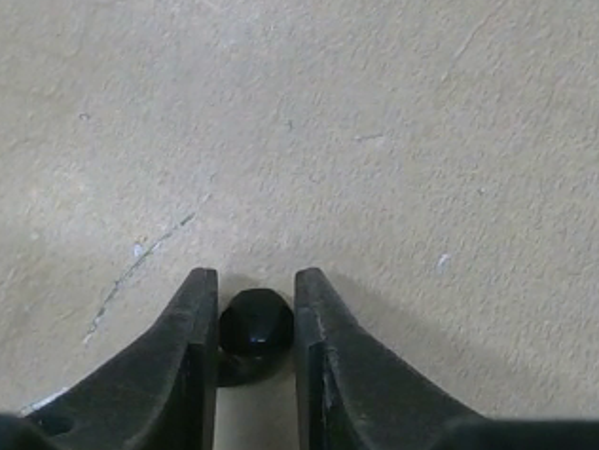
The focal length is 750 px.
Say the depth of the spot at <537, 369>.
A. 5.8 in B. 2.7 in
A
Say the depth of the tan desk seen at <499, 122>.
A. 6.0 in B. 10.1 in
A
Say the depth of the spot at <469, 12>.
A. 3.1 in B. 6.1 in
B
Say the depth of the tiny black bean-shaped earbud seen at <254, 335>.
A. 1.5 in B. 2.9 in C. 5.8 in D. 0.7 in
C
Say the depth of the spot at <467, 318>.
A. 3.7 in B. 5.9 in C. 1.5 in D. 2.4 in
B
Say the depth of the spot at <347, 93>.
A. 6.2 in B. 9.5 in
A
